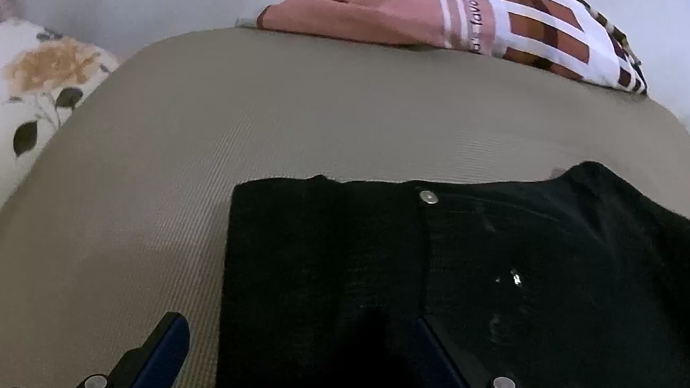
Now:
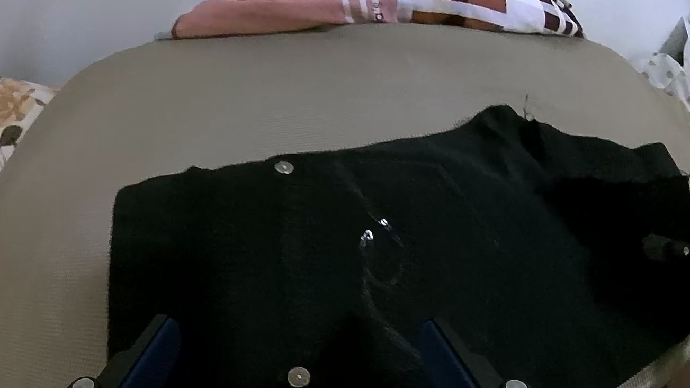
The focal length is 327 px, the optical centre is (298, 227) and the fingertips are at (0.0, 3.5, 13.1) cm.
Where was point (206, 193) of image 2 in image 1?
[339, 207]
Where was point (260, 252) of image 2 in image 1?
[405, 283]
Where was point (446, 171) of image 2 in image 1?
[563, 226]
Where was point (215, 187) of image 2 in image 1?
[349, 203]
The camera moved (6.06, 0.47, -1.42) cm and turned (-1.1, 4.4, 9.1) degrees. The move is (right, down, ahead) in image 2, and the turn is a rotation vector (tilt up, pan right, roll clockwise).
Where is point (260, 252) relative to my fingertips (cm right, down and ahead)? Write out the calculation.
Match in image 1: (405, 283)
Lens distortion: small
Corrected for the turn = (405, 283) rotated by (1.1, -4.4, -9.1) degrees = (384, 260)
Disparity in x = 384 - 260 = 124 px
Pixels from centre = 384 - 298 = 86 px
Depth = (focal length * move right - pixels from centre * move ahead) / disparity = (327 * 6.06 - 86 * (-1.42)) / 124 = (1981.62 - (-122.12)) / 124 = 2103.74 / 124 = 17.0 cm
Right of the camera = (x - centre x) * depth / focal length = (260 - 298) * 17.0 / 327 = -2.0 cm
Down from the camera = (y - centre y) * depth / focal length = (252 - 227) * 17.0 / 327 = 1.3 cm
From the fingertips = (right, down, depth) - fingertips = (-2.0, 1.3, 17.0) - (0.0, 3.5, 13.1) = (-2.0, -2.2, 3.9) cm
Between the fingers? no
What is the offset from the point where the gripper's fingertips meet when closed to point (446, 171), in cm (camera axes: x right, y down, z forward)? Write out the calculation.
Match in image 1: (563, 226)
Lens distortion: too large to triangulate
Estimated depth ≈ 18.7 cm
Right of the camera ≈ 9.2 cm
Down from the camera ≈ -3.5 cm
From the fingertips = (right, down, depth) - fingertips = (9.2, -3.5, 18.7) - (0.0, 3.5, 13.1) = (9.2, -7.0, 5.6) cm
Between the fingers? no
